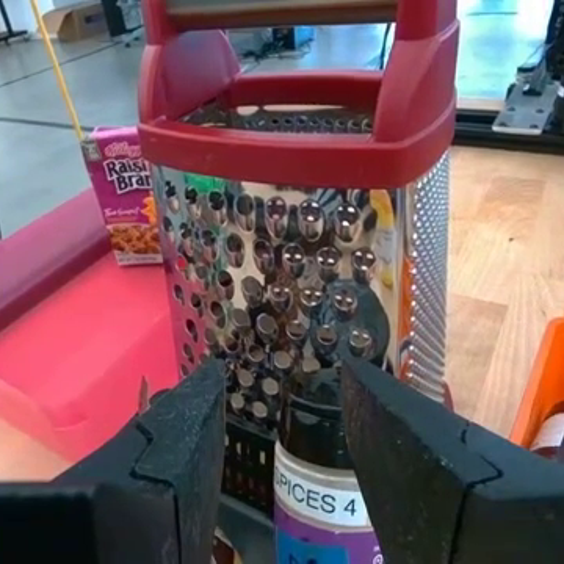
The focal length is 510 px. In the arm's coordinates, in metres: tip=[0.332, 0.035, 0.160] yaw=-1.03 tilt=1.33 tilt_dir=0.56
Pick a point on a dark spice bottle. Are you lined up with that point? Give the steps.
Dark spice bottle: pixel (323, 469)
Where the gripper would land if lowered straight down: below the image
Offset right in the image ≈ 0.014 m
Offset up in the image ≈ 0.027 m
Image right, in the arm's axes = (cos(yaw), sin(yaw)) = (cos(-1.03), sin(-1.03)) = (0.515, -0.857)
Image up, in the arm's axes = (-sin(yaw), cos(yaw)) = (0.857, 0.515)
Move = offset right × image right + offset up × image up = 0.014 × (0.515, -0.857) + 0.027 × (0.857, 0.515) = (0.030, 0.002) m
Target = tip + move = (0.332, 0.035) + (0.030, 0.002) = (0.362, 0.037) m
Distance to move = √(0.030² + 0.002²) = 0.030 m
Lined up (within 0.02 m)? 0.030 ≥ 0.02, so no
